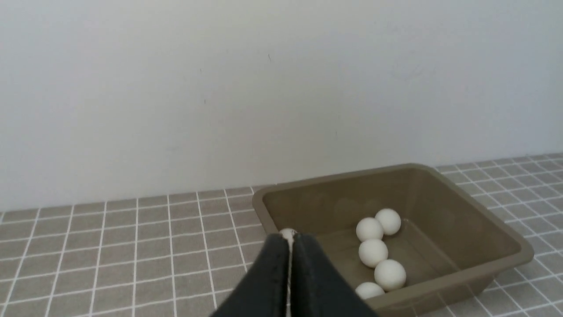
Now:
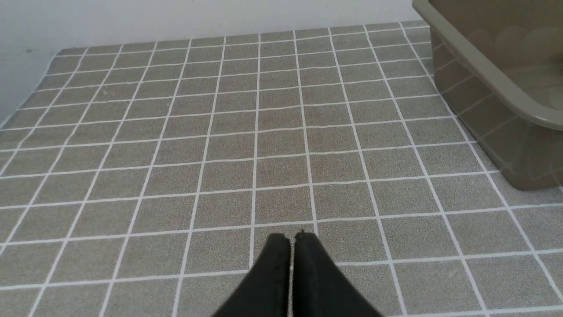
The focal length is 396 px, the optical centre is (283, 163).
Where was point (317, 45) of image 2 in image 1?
[187, 208]
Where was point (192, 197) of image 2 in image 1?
out of view
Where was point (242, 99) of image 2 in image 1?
[121, 270]
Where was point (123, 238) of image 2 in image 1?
out of view
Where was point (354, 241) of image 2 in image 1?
out of view
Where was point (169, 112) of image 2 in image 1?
[53, 289]
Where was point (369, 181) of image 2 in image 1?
out of view
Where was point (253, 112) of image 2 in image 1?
[131, 283]
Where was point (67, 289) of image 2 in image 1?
out of view
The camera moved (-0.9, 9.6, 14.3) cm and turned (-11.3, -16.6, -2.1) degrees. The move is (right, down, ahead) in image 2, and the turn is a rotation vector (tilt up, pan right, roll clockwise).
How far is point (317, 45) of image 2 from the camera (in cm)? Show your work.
In image 1: (187, 208)
Lens distortion: small
Corrected for the turn = (187, 208) rotated by (11.3, 16.6, 2.1) degrees = (304, 128)
Shift in y = 128 - 45 = 83 px
Pixels from centre = 128 - 163 = -35 px
Depth = (focal length × move down - pixels from centre × move ahead) / shift = (396 × 9.6 - (-35) × 14.3) / 83 = (3801.6 - (-500.5)) / 83 = 4302.1 / 83 = 51.8 cm
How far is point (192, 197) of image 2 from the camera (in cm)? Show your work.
In image 1: out of view, so can't triangulate
Depth by eye ≈ 33.1 cm
